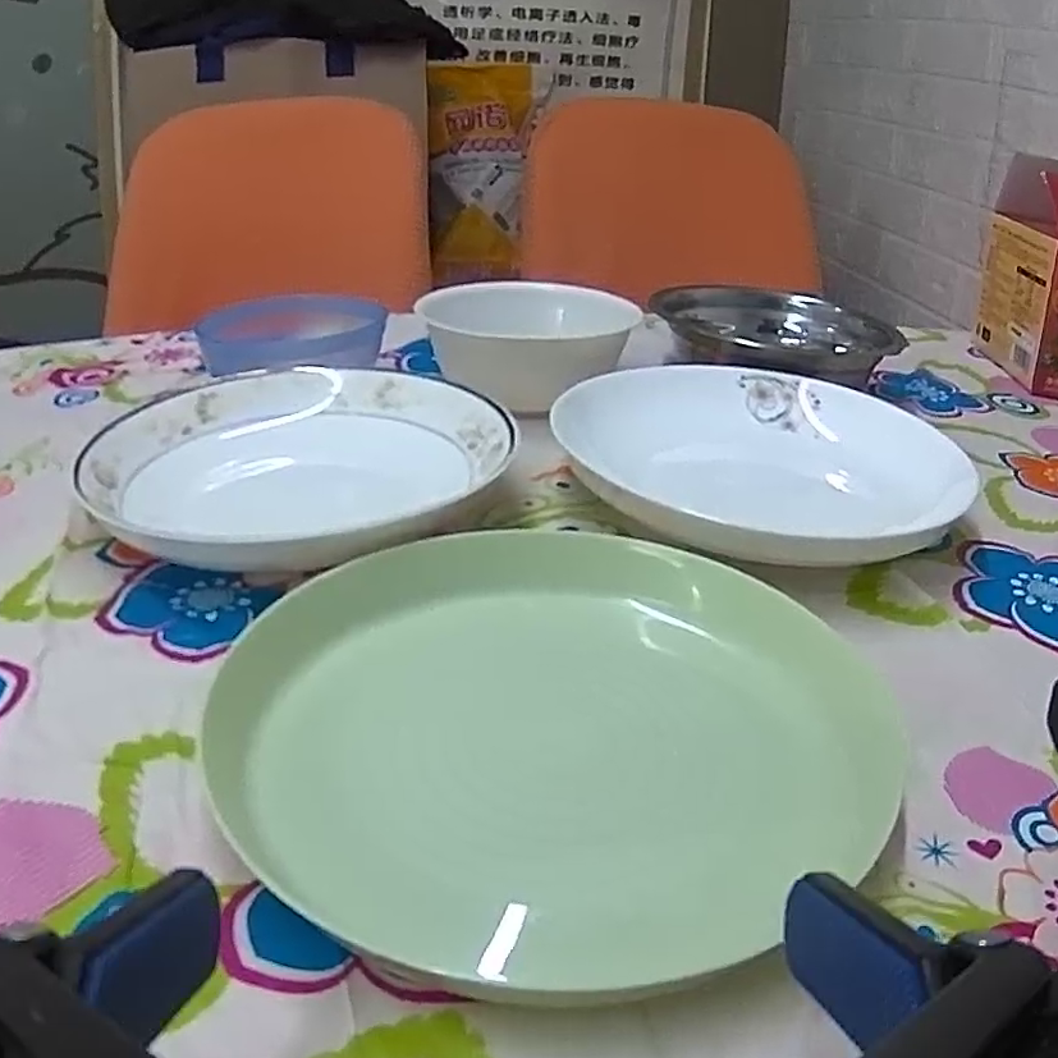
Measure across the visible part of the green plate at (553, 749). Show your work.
Actual size ≈ 17.6 cm
Opposite edges: (202, 766), (906, 766)
Apparent size = 906 - 202 = 704 px
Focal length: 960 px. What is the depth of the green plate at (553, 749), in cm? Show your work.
Depth = focal length · actual size / apparent size = 960 · 17.6 / 704 = 24.0 cm
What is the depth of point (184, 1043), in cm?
17.6
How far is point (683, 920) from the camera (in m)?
0.210
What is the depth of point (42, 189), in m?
1.305
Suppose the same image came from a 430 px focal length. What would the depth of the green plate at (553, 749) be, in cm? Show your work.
Depth = focal length · actual size / apparent size = 430 · 17.6 / 704 = 10.8 cm
